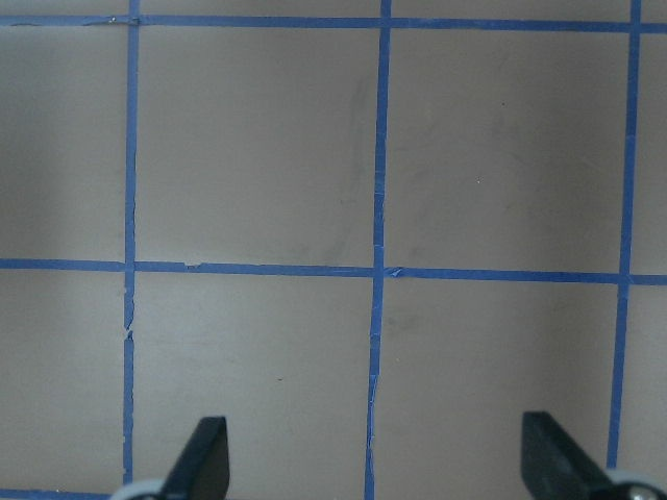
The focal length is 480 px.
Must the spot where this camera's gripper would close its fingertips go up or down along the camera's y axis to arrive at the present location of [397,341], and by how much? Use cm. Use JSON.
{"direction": "down", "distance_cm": 3.0}

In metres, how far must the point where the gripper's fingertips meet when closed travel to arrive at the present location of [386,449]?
0.353

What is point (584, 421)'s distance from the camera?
476mm

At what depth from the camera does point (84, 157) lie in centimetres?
47.1

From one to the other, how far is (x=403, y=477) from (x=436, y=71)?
40.0 cm

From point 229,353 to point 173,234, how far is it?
0.129 meters

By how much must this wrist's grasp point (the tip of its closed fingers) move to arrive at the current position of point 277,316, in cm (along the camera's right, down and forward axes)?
(-6.8, 0.6, 31.6)

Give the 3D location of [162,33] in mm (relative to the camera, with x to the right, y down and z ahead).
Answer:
(-166, -209, 463)

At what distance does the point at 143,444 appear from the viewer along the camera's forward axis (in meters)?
0.486

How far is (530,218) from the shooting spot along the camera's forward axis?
46.6cm

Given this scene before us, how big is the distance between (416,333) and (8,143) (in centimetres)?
44.1

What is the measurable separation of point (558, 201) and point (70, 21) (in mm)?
501

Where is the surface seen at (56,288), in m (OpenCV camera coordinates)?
(-0.275, 0.036, 0.478)

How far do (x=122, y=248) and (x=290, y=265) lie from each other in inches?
6.53

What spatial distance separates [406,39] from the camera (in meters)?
0.459

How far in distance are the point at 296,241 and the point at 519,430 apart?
289 mm

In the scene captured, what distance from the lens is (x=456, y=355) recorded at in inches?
18.72

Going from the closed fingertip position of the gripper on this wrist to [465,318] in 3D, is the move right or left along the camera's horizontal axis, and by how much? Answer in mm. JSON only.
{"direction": "right", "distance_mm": 115}

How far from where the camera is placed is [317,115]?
0.465 m

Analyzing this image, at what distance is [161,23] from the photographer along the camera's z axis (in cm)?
46.3

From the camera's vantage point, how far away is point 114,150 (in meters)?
0.470

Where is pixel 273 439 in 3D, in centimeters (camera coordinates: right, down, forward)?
(-6.1, 18.7, 48.4)
